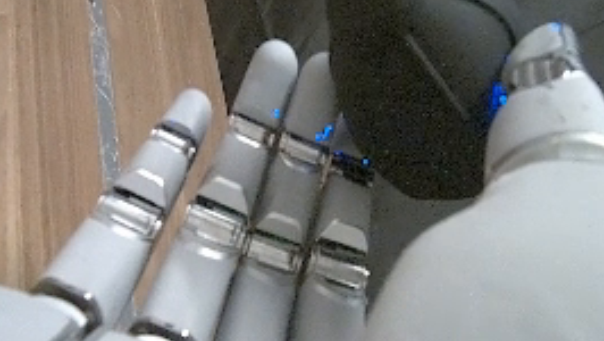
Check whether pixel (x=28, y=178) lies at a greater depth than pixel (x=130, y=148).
Nope
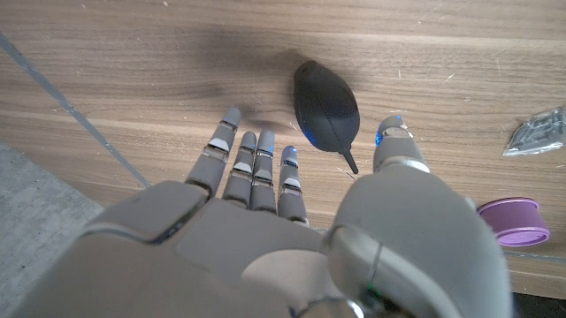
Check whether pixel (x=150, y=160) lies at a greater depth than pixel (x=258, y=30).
Yep
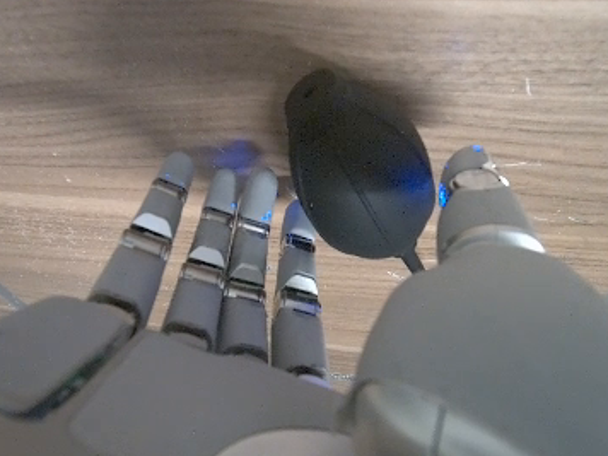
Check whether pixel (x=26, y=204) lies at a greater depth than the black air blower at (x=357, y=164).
Yep
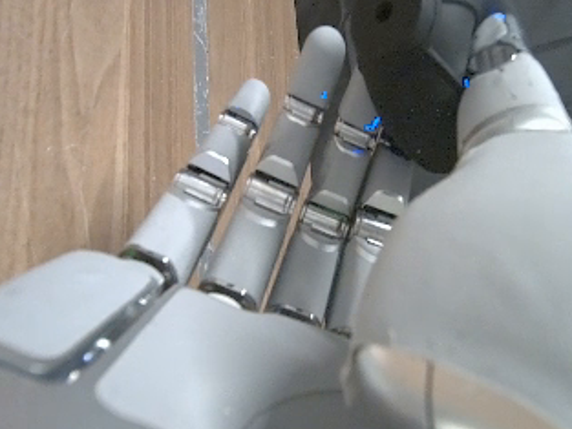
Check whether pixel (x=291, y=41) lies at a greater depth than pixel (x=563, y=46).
Yep
